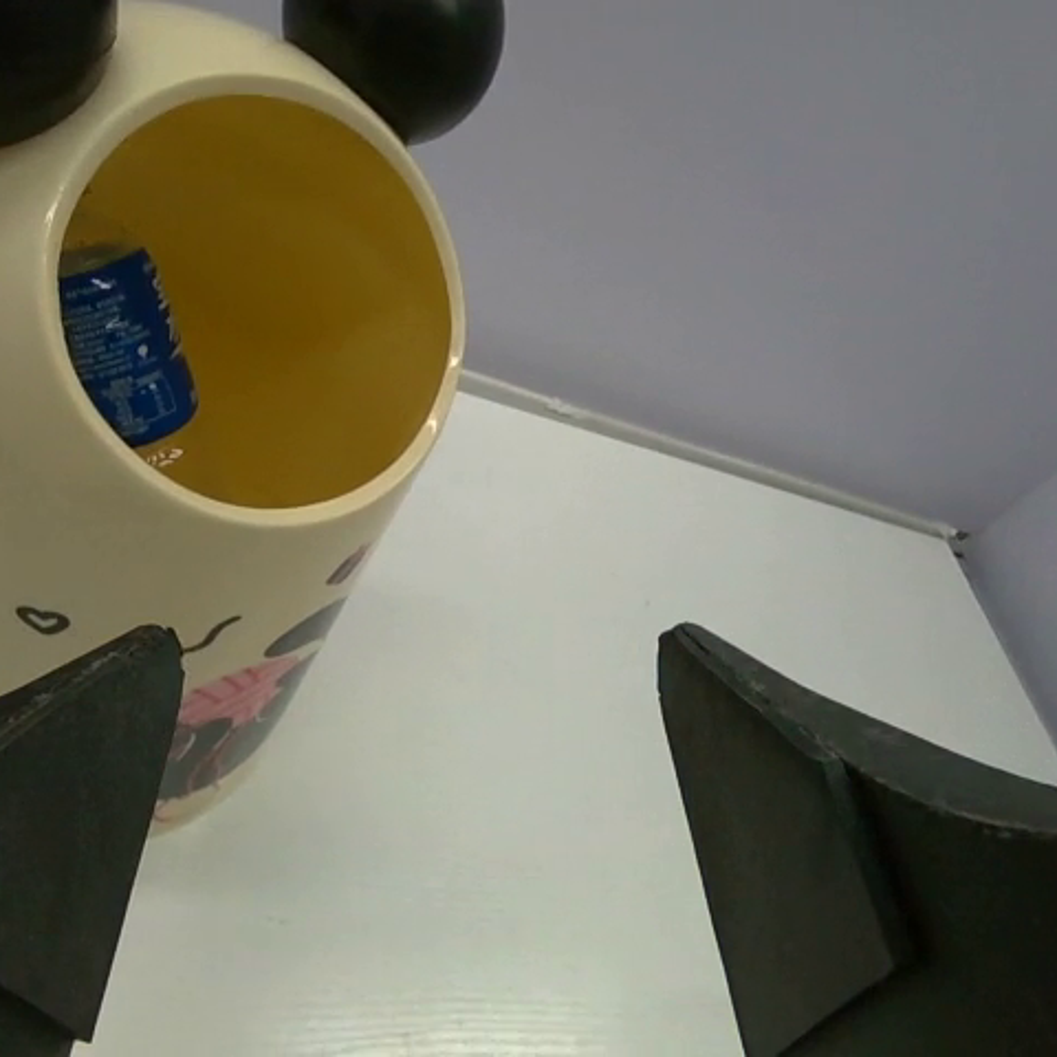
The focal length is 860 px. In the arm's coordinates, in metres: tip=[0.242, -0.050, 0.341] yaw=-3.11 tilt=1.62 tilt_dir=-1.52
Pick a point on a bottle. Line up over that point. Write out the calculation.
Bottle: pixel (117, 318)
Going straight down, the gripper lands at: (141, 1045)
Offset right in the image ≈ -0.084 m
Offset up in the image ≈ 0.184 m
Image right, in the arm's axes = (cos(yaw), sin(yaw)) = (cos(-3.11), sin(-3.11)) = (-1.000, -0.032)
Image up, in the arm's axes = (-sin(yaw), cos(yaw)) = (0.032, -1.000)
Move = offset right · image right + offset up · image up = -0.084 · (-1.000, -0.032) + 0.184 · (0.032, -1.000) = (0.090, -0.181) m
Target = tip + move = (0.242, -0.050) + (0.090, -0.181) = (0.332, -0.231) m
Distance to move = √(0.090² + (-0.181)²) = 0.202 m
Lined up before moving (within 0.02 m)? 0.202 ≥ 0.02, so no
